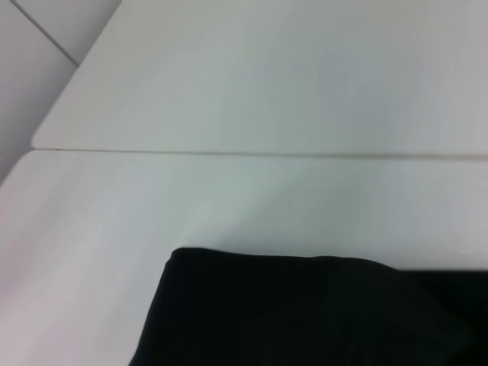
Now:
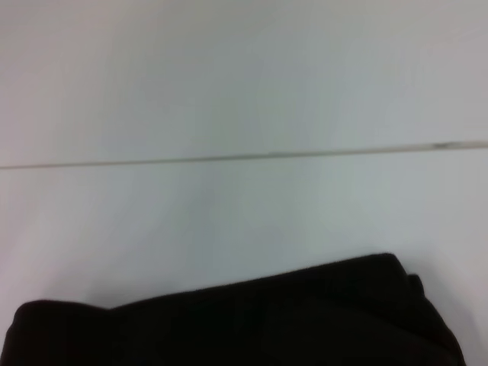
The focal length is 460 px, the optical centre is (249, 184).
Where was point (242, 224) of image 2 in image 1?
[392, 218]
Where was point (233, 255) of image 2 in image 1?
[384, 247]
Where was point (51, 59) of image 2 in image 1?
[200, 52]
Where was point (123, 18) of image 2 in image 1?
[266, 12]
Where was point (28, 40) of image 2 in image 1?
[177, 32]
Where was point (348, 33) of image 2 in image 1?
out of view
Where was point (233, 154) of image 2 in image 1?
[381, 150]
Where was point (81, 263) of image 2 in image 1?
[241, 241]
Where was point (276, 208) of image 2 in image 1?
[427, 206]
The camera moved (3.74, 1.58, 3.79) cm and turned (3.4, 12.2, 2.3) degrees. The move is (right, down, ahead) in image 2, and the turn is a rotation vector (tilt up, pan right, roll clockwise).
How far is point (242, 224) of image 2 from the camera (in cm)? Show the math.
In image 1: (392, 218)
Lens distortion: small
With the camera's turn undone = (392, 218) rotated by (-3.4, -12.2, -2.3) degrees = (292, 240)
Disparity in x = 292 - 242 = 50 px
Pixels from centre = 292 - 249 = 43 px
Depth = (focal length * move right - pixels from centre * move ahead) / disparity = (460 * 3.74 - 43 * 3.79) / 50 = (1720.4 - 162.97) / 50 = 1557.43 / 50 = 31.1 cm
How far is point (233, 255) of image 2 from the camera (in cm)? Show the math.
In image 1: (384, 247)
Lens distortion: small
With the camera's turn undone = (384, 247) rotated by (-3.4, -12.2, -2.3) degrees = (286, 269)
Disparity in x = 286 - 233 = 53 px
Pixels from centre = 286 - 249 = 37 px
Depth = (focal length * move right - pixels from centre * move ahead) / disparity = (460 * 3.74 - 37 * 3.79) / 53 = (1720.4 - 140.23) / 53 = 1580.17 / 53 = 29.8 cm
